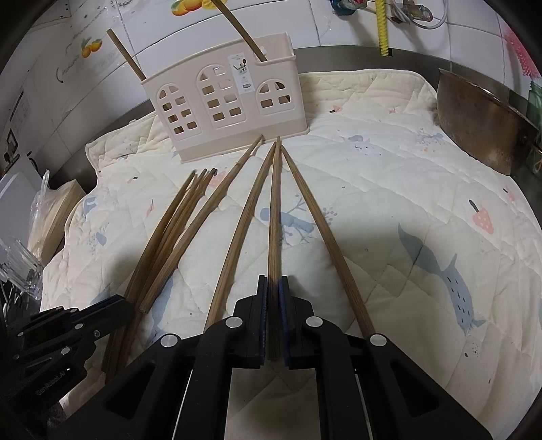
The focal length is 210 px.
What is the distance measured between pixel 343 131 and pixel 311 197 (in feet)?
0.453

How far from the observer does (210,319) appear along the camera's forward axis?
0.388 feet

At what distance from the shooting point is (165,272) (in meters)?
0.150

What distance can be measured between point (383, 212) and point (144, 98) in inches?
17.81

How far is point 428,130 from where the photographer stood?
20.8 cm

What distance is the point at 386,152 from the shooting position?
0.627 feet

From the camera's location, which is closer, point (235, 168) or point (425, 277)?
point (425, 277)

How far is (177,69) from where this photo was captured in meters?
0.170

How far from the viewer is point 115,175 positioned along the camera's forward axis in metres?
0.335

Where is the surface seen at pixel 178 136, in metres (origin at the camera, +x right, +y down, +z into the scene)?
(-0.127, -0.130, 0.247)

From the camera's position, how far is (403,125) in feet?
0.740

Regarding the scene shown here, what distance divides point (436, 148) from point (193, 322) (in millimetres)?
307

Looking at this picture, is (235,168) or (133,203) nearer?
(235,168)

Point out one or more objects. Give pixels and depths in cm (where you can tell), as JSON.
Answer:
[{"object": "metal pot", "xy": [480, 122]}, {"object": "single chopstick", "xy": [275, 210], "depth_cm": 16.6}, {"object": "quilted mat", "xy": [423, 189], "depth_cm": 14.7}, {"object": "steel counter", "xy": [338, 57], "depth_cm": 25.2}, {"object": "holder", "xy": [223, 98], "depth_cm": 20.8}]

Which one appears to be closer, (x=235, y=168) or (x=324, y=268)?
(x=324, y=268)

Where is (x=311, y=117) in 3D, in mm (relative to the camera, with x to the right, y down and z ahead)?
(63, -173, 283)

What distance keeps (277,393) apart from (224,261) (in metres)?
0.095

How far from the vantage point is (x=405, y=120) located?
0.775ft
